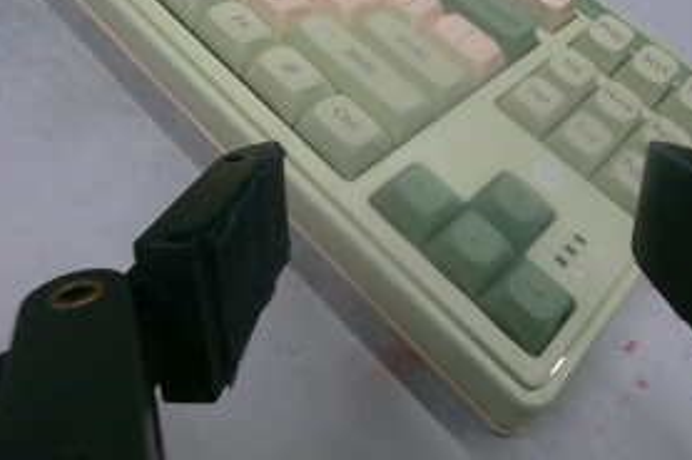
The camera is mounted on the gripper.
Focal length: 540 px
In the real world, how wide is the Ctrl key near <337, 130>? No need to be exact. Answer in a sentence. The width of the Ctrl key near <337, 130> is 2 cm.
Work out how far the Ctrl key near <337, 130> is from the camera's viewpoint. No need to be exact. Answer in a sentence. The range from the camera to the Ctrl key near <337, 130> is 15 cm.
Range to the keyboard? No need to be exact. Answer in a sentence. The keyboard appears at a camera distance of 18 cm.
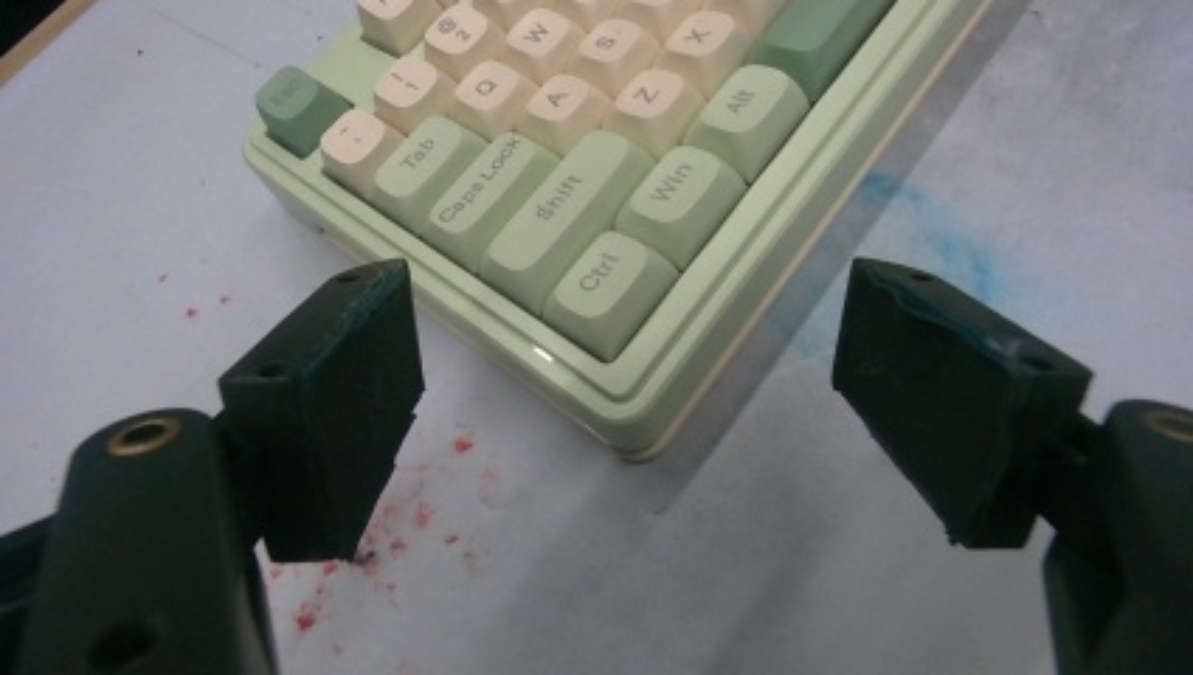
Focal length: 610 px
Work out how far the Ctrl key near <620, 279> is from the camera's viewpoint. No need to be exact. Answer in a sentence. The range from the camera to the Ctrl key near <620, 279> is 11 cm.
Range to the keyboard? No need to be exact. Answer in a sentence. The keyboard appears at a camera distance of 13 cm.
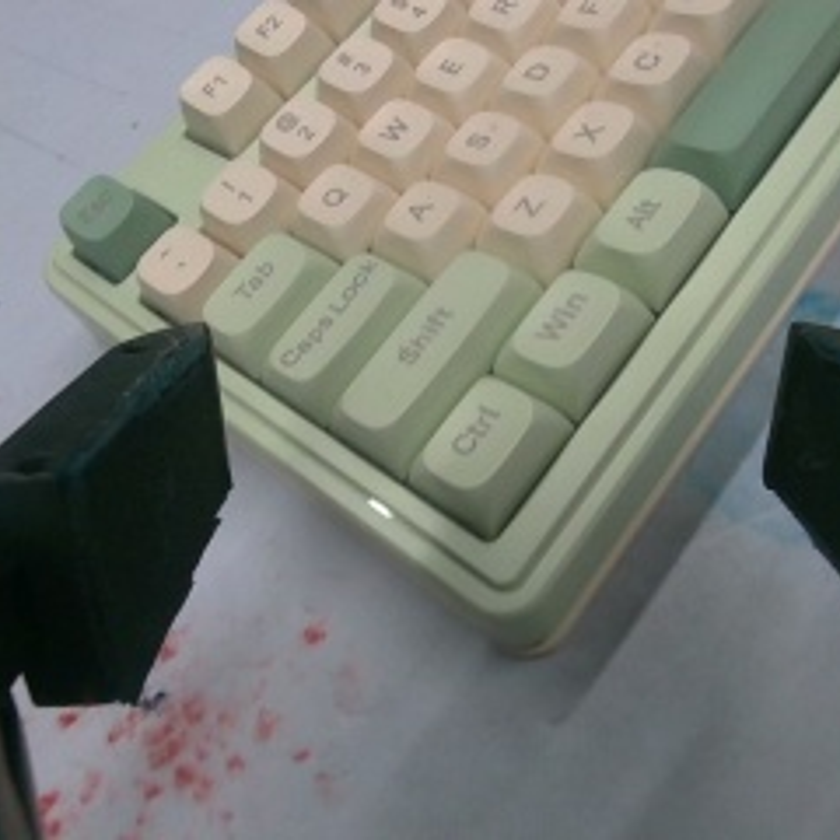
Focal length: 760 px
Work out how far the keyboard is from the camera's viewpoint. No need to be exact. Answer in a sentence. The range from the camera to the keyboard is 14 cm.
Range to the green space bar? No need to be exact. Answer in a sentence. The green space bar appears at a camera distance of 13 cm.
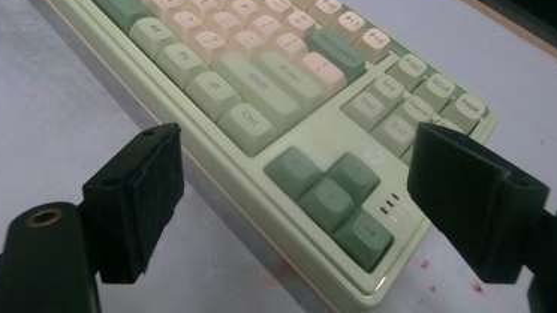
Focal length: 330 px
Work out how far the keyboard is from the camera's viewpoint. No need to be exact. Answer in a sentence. The range from the camera to the keyboard is 16 cm.
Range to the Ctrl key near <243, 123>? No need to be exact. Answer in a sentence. The Ctrl key near <243, 123> appears at a camera distance of 14 cm.
